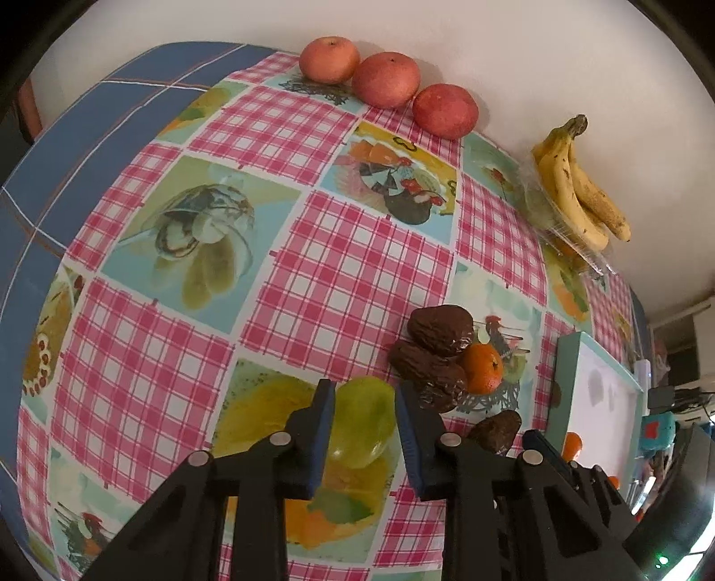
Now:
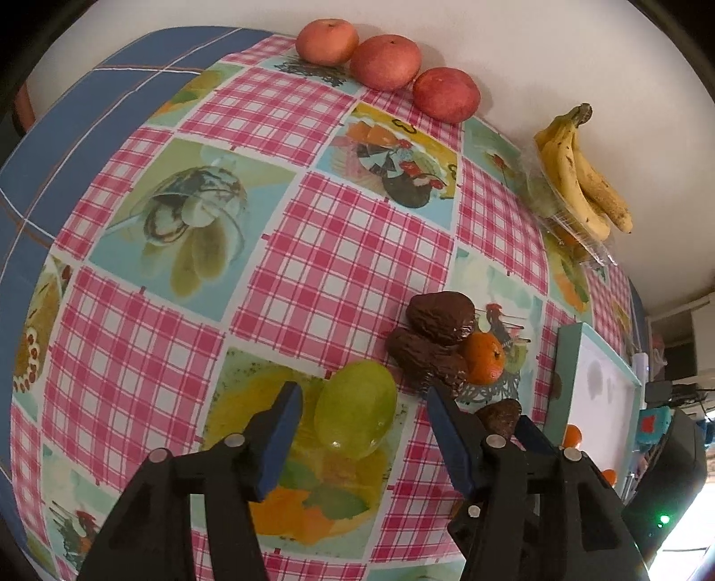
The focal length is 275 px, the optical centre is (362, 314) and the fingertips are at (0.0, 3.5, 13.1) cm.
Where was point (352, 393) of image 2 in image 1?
[354, 402]
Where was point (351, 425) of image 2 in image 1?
[352, 433]
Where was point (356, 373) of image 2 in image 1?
[358, 384]
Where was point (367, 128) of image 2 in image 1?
[368, 147]
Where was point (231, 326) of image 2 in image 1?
[241, 338]
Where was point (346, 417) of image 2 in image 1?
[347, 425]
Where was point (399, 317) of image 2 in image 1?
[400, 330]
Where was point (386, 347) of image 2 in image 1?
[388, 359]
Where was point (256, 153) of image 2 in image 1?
[262, 172]
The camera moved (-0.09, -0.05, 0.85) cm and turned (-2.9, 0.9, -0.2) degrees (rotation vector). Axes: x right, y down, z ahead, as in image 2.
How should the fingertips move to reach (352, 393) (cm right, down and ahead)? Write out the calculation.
In image 1: (354, 402)
Lens distortion: small
With the camera's turn undone = (354, 402) rotated by (2.9, -0.9, 0.2) degrees = (350, 387)
Parallax in y = 387 - 393 = -6 px, too small to triangulate
Depth ≈ 12.2 cm
Right of the camera = (x - centre x) × depth / focal length = (352 - 362) × 12.2 / 275 = -0.4 cm
Down from the camera = (y - centre y) × depth / focal length = (393 - 314) × 12.2 / 275 = 3.5 cm
Offset = (right, down, depth) - fingertips = (-0.4, 3.5, 12.2) - (0.0, 3.5, 13.1) = (-0.4, 0.0, -0.9) cm
Between the fingers? yes
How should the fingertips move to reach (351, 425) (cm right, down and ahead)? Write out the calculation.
In image 1: (352, 433)
Lens distortion: too large to triangulate
Depth ≈ 11.8 cm
Right of the camera ≈ -0.5 cm
Down from the camera ≈ 5.0 cm
Offset = (right, down, depth) - fingertips = (-0.5, 5.0, 11.8) - (0.0, 3.5, 13.1) = (-0.5, 1.5, -1.3) cm
Between the fingers? maybe
